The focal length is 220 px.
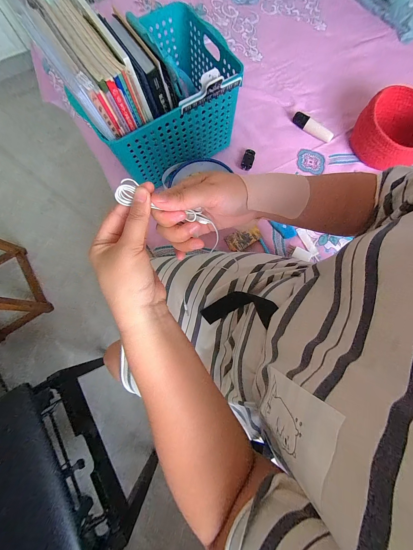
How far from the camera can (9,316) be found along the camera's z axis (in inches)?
39.71

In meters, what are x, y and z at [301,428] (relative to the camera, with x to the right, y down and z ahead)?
(0.080, 0.124, 0.190)

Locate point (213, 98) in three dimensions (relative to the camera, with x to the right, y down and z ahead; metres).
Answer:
(0.017, -0.382, 0.444)

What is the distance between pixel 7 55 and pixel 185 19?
149.7 centimetres

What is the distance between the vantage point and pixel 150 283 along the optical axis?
0.211 metres

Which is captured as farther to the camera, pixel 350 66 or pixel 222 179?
pixel 350 66

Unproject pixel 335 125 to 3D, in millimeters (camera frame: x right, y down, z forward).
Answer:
(409, -478, 642)

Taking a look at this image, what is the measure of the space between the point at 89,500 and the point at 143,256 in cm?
80.9

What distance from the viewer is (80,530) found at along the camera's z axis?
1.961 ft

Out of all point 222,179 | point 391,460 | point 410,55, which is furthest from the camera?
point 410,55

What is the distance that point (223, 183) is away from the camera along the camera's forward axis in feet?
0.691

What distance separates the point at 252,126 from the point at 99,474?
1080 millimetres

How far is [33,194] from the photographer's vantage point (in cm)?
124.9

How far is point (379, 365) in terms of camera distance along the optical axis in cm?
17.7

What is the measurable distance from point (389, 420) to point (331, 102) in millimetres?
893

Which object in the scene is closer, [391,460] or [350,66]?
[391,460]

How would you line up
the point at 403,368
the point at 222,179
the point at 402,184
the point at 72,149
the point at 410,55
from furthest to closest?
the point at 72,149 → the point at 410,55 → the point at 402,184 → the point at 222,179 → the point at 403,368

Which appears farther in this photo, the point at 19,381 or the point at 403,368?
the point at 19,381

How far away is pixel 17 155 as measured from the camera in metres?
1.650

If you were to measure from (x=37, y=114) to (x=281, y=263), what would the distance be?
80.32 inches

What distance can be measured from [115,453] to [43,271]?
84.1 cm

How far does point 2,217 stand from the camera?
1.109 meters

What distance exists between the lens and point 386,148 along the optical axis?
559 mm
